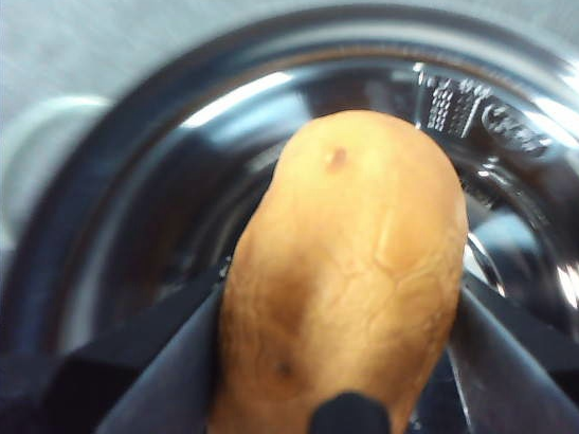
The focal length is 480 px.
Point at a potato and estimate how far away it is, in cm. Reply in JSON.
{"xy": [344, 269], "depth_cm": 8.6}
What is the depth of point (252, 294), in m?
0.09
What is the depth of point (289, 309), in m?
0.09
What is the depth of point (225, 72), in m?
0.18
